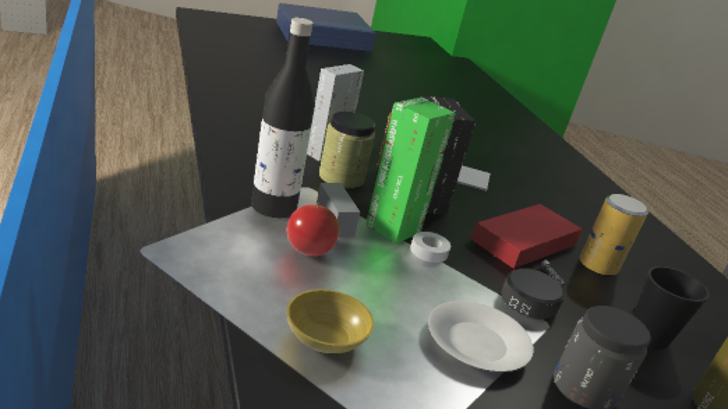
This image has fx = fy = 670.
Input: What's the depth of the tile located at (473, 177) in this frame?
A) 1.357 m
B) 0.816 m
Output: A
Input: Please estimate how far the bottle located at (285, 130) lies from the surface at (544, 228).
A) 0.473 m
B) 0.755 m
Output: A
Input: What distance is the surface at (332, 137) from the camera at?
A) 1.174 m
B) 0.651 m
C) 0.200 m
D) 0.361 m
Output: A
Input: nearer the camera? the block located at (340, 207) or the surface at (724, 358)
A) the surface at (724, 358)
B) the block located at (340, 207)
Output: A
Input: camera to the surface at (138, 130) distance pls
A) 1.511 m
B) 2.661 m
Output: B
